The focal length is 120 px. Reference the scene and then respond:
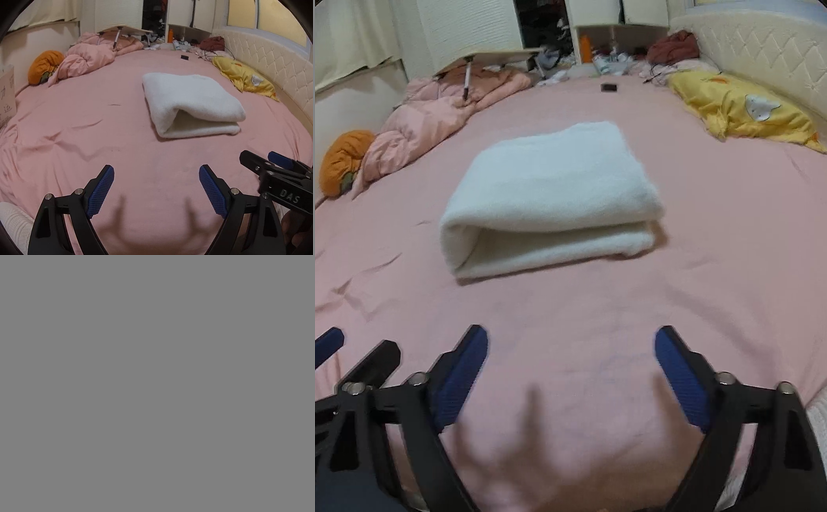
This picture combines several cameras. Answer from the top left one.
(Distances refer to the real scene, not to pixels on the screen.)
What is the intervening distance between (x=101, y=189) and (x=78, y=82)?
1.939 ft

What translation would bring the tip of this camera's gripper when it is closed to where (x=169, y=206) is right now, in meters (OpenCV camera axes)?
(0.020, 0.071, 0.023)

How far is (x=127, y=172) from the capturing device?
0.622 feet

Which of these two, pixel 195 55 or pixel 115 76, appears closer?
pixel 115 76

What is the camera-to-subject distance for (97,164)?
0.194m

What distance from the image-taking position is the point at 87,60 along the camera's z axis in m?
0.534

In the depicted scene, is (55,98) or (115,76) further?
(115,76)

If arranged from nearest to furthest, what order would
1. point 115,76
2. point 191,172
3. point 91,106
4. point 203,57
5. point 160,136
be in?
point 191,172 < point 160,136 < point 91,106 < point 115,76 < point 203,57

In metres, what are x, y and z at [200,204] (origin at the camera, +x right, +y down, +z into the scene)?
(0.068, 0.109, 0.153)

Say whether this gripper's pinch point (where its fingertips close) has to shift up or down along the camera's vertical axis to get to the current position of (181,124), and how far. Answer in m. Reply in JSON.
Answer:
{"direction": "up", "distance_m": 0.054}

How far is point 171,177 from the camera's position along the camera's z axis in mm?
188

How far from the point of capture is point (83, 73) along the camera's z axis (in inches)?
21.03

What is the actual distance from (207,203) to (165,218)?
0.068m

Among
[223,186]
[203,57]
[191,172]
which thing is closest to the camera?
[223,186]

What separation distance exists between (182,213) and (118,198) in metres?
0.096

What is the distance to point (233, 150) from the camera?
0.227 m

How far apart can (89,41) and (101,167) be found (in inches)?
51.09

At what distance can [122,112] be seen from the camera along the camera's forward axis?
30.2 cm

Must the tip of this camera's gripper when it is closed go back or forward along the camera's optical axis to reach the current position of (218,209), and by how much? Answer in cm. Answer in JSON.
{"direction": "back", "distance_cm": 6.6}

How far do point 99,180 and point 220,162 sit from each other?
0.696 feet

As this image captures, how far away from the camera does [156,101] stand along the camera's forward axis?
24.6 centimetres

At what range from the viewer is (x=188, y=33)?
1.297 meters

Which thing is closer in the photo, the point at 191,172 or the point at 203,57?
the point at 191,172

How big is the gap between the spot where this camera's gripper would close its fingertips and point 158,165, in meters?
0.074

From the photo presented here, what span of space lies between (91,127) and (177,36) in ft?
6.007

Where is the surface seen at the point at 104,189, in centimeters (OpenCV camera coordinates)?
(-4.3, 4.7, 8.7)

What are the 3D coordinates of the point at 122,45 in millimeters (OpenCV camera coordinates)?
(-323, -849, 913)
